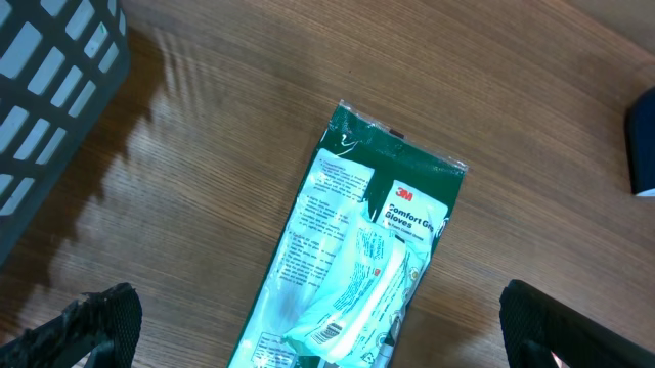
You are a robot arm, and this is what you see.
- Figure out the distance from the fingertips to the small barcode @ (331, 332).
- It measures 161 mm.
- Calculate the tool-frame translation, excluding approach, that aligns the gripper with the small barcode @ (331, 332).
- Move the gripper 3 mm to the right and 129 mm down.
